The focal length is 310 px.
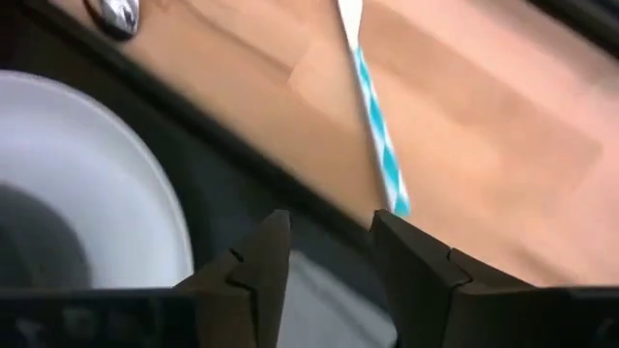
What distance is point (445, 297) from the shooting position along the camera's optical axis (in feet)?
0.209

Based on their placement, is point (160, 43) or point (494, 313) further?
point (160, 43)

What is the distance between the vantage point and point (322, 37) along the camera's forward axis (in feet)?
0.726

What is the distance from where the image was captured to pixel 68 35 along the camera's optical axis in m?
0.215

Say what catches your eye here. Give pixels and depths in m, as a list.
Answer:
- teal-patterned handle [381,143]: 0.215 m

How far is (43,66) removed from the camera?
0.748 ft

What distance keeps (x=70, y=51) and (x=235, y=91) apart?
126 mm

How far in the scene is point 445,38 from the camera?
0.716 feet

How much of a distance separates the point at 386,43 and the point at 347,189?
0.347 ft

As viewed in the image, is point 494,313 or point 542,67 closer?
point 494,313

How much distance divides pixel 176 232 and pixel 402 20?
212mm

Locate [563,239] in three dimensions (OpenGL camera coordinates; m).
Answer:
(0.180, -0.047, -0.219)

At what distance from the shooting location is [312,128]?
0.731 feet

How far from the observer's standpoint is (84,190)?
0.737 ft

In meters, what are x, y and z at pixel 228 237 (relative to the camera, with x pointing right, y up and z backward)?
(-0.057, -0.046, -0.226)

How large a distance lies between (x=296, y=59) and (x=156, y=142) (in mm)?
117

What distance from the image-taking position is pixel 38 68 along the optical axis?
0.228m

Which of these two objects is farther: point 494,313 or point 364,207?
point 364,207
